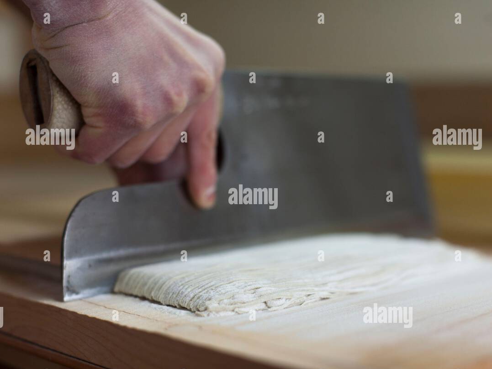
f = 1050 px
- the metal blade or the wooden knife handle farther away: the metal blade
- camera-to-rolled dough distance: 573 mm
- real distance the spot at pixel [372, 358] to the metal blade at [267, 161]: 227 mm
